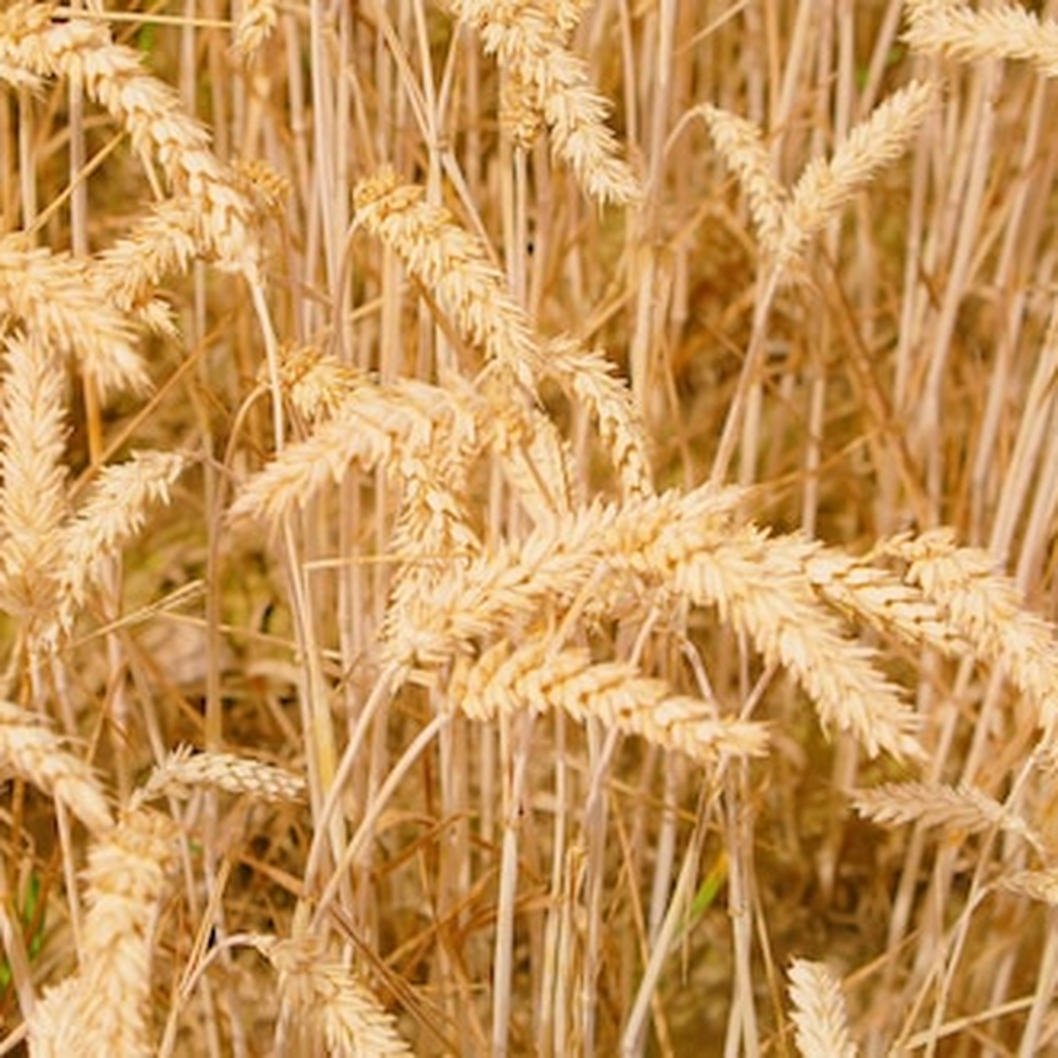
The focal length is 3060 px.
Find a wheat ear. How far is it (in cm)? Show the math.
Position in the image: (540, 572)
Opposite edges: (383, 642), (738, 492)
Size in the image = √((738 − 383)² + (642 − 492)²) = 385 px
Actual size ≈ 8.5 cm
Distance from the camera = focal length × actual size ÷ size in the image = 3060 × 8.5 ÷ 385 = 67.6 cm
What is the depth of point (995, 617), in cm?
71.3
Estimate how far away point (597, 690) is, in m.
0.66
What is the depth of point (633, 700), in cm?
64.6
